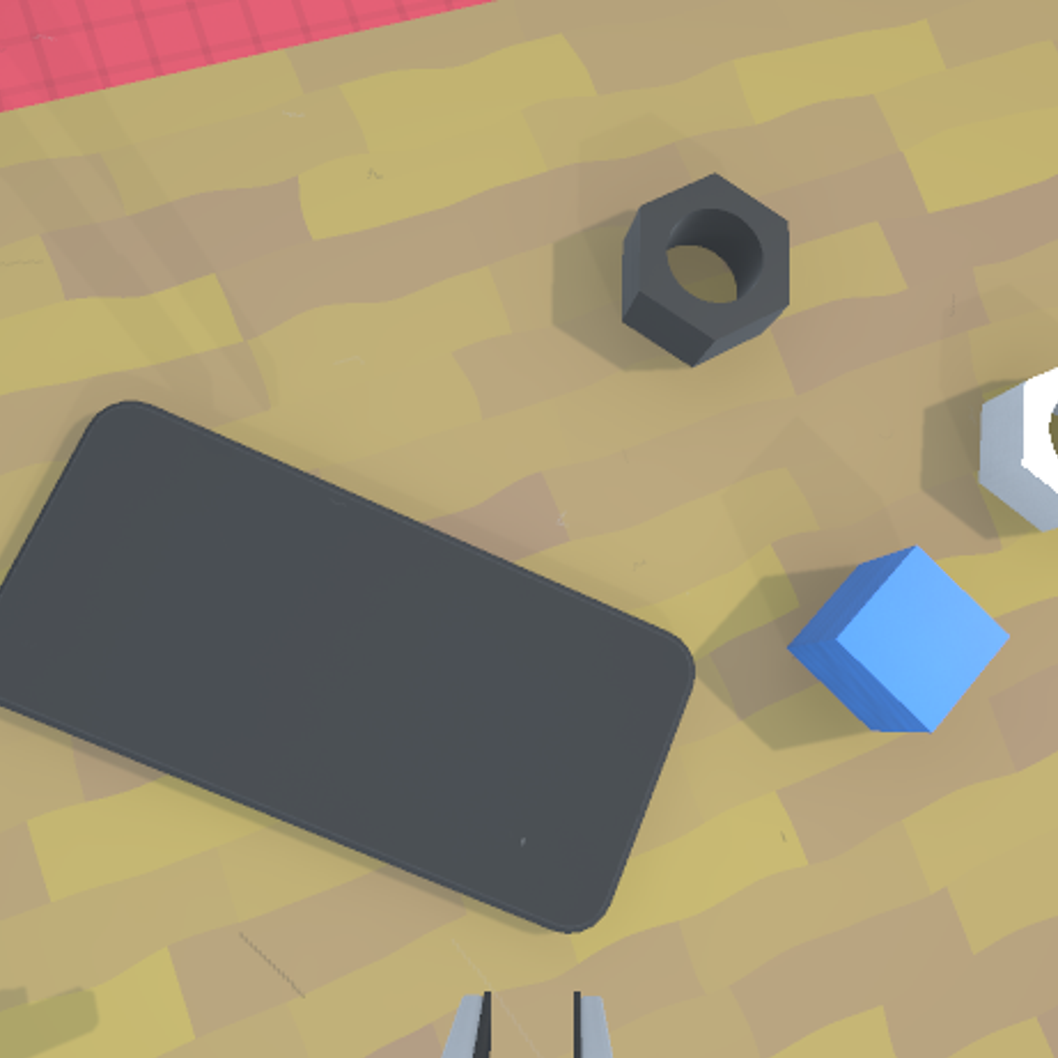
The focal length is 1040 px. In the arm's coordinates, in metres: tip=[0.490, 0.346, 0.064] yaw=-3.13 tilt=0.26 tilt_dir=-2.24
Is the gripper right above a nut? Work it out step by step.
Nut: pixel (724, 235)
Spot straight below the gripper: (479, 906)
Gap right in the picture: about 0.059 m
Gap up in the picture: about 0.168 m
Picture right, in the arm's axes = (cos(yaw), sin(yaw)) = (cos(-3.13), sin(-3.13)) = (-1.000, -0.012)
Picture up, in the arm's axes = (-sin(yaw), cos(yaw)) = (0.012, -1.000)
Move = gap right * picture right + gap up * picture up = 0.059 * (-1.000, -0.012) + 0.168 * (0.012, -1.000) = (-0.057, -0.169) m
New position = tip + move = (0.490, 0.346) + (-0.057, -0.169) = (0.433, 0.177) m
Length of the move = sqrt((-0.057)^2 + (-0.169)^2) = 0.178 m
Lined up (within 0.02 m)? 0.178 >= 0.02, so no
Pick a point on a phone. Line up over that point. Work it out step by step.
Phone: pixel (336, 666)
Spot straight below the gripper: (479, 906)
Gap right in the picture: about -0.035 m
Gap up in the picture: about 0.055 m
Picture right, in the arm's axes = (cos(yaw), sin(yaw)) = (cos(-3.13), sin(-3.13)) = (-1.000, -0.012)
Picture up, in the arm's axes = (-sin(yaw), cos(yaw)) = (0.012, -1.000)
Move = gap right * picture right + gap up * picture up = -0.035 * (-1.000, -0.012) + 0.055 * (0.012, -1.000) = (0.036, -0.055) m
New position = tip + move = (0.490, 0.346) + (0.036, -0.055) = (0.526, 0.291) m
Length of the move = sqrt(0.036^2 + (-0.055)^2) = 0.066 m
Lined up before the move (within 0.02 m)? 0.066 >= 0.02, so no
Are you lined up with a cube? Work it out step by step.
Cube: pixel (898, 643)
Spot straight below the gripper: (479, 906)
Gap right in the picture: about 0.092 m
Gap up in the picture: about 0.061 m
Picture right, in the arm's axes = (cos(yaw), sin(yaw)) = (cos(-3.13), sin(-3.13)) = (-1.000, -0.012)
Picture up, in the arm's axes = (-sin(yaw), cos(yaw)) = (0.012, -1.000)
Move = gap right * picture right + gap up * picture up = 0.092 * (-1.000, -0.012) + 0.061 * (0.012, -1.000) = (-0.091, -0.062) m
New position = tip + move = (0.490, 0.346) + (-0.091, -0.062) = (0.399, 0.284) m
Length of the move = sqrt((-0.091)^2 + (-0.062)^2) = 0.110 m
Lined up (within 0.02 m)? 0.110 >= 0.02, so no
